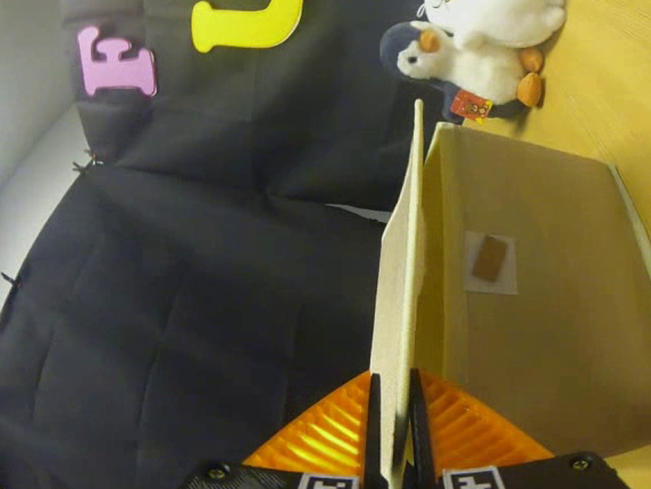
depth to the white square at pixel (490, 258): 20.2cm
the point at (292, 458) observed depth: 8.6cm
depth to the point at (545, 320): 18.3cm
the point at (493, 322) depth estimate: 18.2cm
